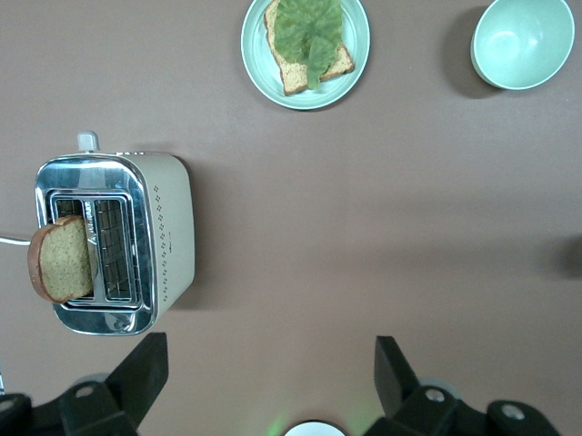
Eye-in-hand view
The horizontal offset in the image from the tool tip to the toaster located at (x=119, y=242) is 22.3 centimetres to the left.
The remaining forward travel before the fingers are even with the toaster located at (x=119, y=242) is 30.6 centimetres.
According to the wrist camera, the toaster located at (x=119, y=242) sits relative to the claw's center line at 0.8 centimetres up.
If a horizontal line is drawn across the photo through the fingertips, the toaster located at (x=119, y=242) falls above it.
